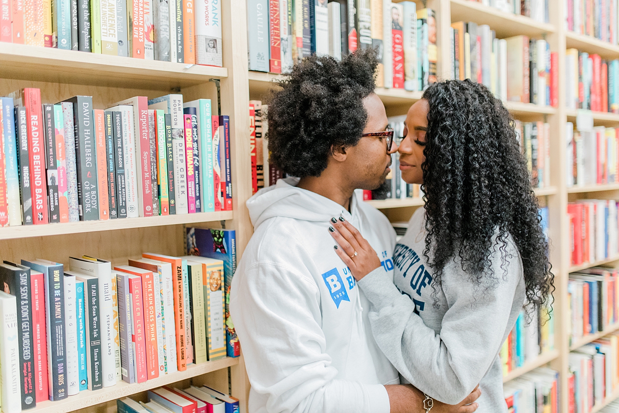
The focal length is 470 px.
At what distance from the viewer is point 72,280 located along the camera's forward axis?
0.93 metres

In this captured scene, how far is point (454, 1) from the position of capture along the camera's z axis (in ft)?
5.17

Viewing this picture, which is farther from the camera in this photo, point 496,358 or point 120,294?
point 496,358

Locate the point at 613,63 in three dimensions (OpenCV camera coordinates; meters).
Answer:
(1.47, -0.69, 2.25)

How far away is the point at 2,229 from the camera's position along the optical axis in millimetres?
848

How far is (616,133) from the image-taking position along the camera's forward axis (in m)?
2.26

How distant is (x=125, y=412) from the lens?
1156mm

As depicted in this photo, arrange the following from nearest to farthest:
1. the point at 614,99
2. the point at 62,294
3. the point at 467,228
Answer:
the point at 62,294
the point at 467,228
the point at 614,99

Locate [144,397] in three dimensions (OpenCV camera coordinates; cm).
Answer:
(-45, 52, 128)

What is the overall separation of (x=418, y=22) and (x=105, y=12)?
3.18 ft

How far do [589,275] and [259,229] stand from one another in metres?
1.87

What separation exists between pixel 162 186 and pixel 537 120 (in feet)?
5.35

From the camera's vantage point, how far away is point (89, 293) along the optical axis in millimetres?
966

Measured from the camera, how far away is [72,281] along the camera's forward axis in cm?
94

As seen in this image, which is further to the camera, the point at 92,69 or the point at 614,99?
the point at 614,99

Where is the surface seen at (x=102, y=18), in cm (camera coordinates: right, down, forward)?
(-43, -39, 98)

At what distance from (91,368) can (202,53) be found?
2.45ft

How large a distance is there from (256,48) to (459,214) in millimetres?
651

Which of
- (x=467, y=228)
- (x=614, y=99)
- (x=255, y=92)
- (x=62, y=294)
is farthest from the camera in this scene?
(x=614, y=99)

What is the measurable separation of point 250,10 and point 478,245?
798 millimetres

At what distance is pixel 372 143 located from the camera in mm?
1217

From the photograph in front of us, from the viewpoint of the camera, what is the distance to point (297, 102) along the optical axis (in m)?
1.15

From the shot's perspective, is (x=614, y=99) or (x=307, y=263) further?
(x=614, y=99)
